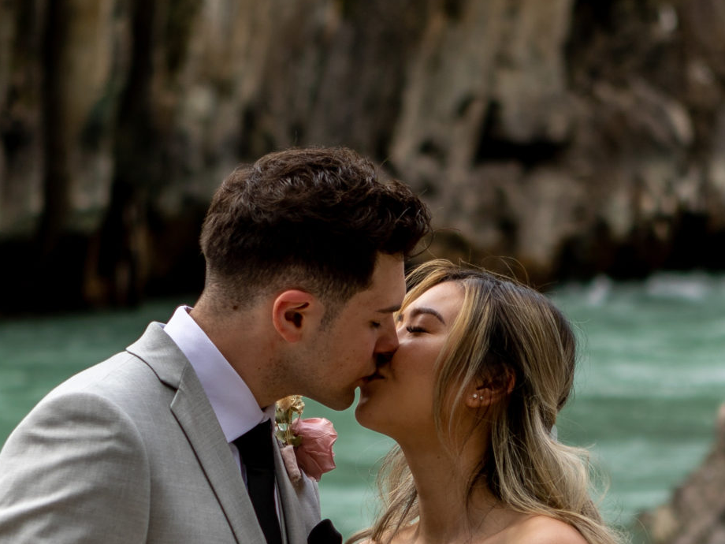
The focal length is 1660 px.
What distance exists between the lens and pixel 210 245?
8.80ft

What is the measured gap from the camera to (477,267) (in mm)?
3091

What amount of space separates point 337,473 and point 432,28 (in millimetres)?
16455

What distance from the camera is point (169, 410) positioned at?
257 cm

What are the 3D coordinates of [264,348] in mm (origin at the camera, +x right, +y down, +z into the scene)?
(-157, 124, 2659)

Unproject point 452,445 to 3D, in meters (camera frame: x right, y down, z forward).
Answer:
(0.16, 0.31, 2.94)

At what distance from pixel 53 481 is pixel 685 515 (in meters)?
8.75

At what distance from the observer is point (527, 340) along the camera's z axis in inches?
115

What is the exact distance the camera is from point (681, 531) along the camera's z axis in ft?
33.8

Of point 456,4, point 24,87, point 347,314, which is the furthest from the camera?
point 456,4

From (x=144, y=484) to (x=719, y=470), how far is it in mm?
9283

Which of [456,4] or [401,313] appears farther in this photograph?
[456,4]

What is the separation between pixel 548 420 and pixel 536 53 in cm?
2760

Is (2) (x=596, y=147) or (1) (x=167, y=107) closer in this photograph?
(1) (x=167, y=107)

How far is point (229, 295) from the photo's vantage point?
2.67 metres

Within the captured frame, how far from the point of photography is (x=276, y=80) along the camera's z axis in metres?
26.3

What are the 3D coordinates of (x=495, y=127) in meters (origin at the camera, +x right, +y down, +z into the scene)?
(2.40, -2.60, 30.29)

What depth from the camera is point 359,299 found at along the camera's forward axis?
8.72ft

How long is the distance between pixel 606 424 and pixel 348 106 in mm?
13093

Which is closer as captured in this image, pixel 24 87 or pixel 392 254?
pixel 392 254

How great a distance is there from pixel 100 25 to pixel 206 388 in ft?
68.9

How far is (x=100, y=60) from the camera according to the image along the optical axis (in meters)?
23.2

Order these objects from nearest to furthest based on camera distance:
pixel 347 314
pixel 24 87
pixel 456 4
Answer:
pixel 347 314 → pixel 24 87 → pixel 456 4
